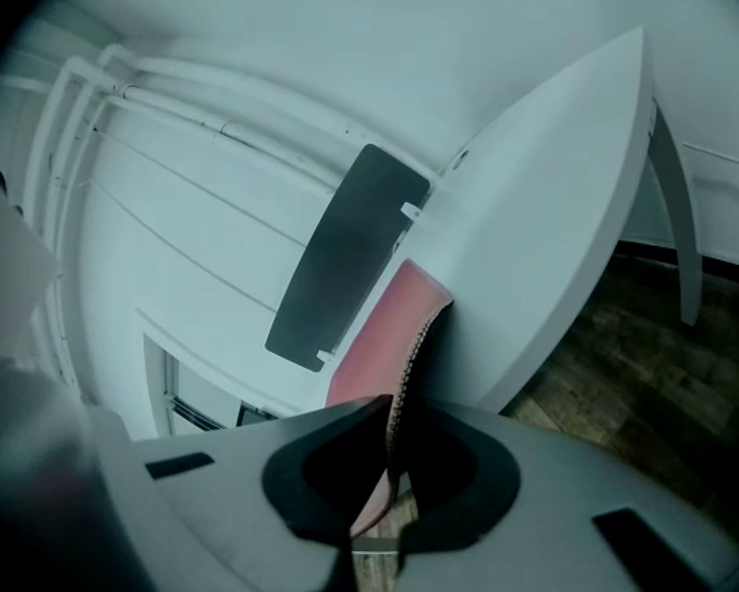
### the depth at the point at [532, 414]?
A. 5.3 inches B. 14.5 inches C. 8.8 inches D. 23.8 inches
D

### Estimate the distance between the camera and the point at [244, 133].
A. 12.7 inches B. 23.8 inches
B

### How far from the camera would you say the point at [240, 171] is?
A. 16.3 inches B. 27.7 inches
B

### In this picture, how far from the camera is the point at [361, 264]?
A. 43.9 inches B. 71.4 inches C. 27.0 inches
C

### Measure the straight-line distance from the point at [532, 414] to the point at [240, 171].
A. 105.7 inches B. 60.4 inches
B

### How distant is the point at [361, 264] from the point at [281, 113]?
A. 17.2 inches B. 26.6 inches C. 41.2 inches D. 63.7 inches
B

